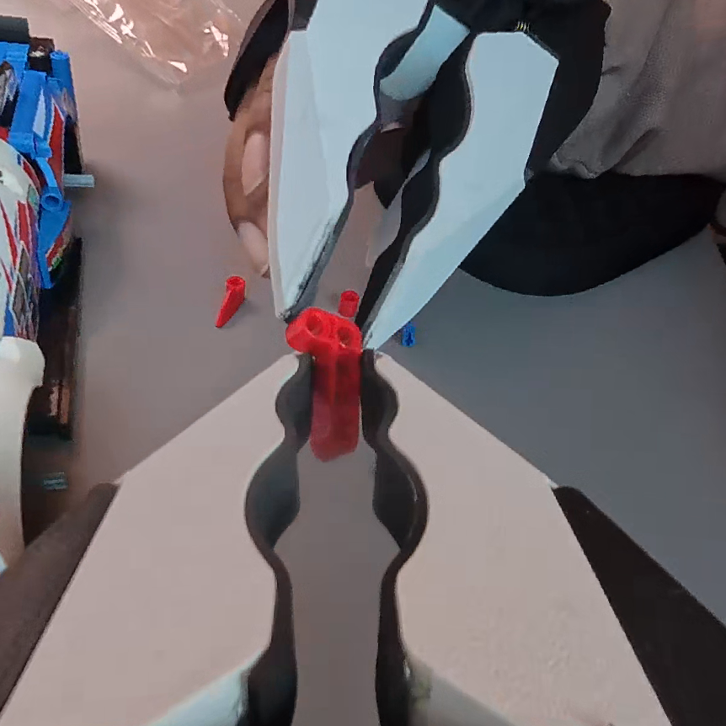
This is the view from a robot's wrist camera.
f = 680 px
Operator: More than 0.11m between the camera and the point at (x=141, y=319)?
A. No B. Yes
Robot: B
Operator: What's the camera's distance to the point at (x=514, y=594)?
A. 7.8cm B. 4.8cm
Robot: A
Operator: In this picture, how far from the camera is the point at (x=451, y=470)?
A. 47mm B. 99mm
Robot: B
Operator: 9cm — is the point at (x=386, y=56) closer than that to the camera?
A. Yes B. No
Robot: B
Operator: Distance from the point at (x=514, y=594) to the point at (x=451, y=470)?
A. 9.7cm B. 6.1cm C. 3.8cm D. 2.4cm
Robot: D
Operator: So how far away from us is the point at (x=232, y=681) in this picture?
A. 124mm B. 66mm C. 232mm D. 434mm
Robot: B
